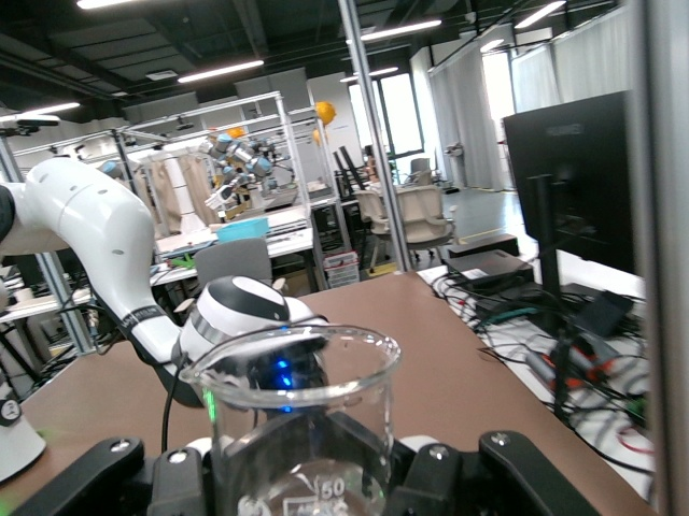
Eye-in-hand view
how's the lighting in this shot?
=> it's bright enough to see the room clearly, though the windows are blown out.
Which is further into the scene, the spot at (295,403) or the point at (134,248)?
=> The point at (134,248)
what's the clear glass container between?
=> the black gripper fingers
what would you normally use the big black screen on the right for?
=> showing a computer's display
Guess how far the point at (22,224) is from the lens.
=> 57.1cm
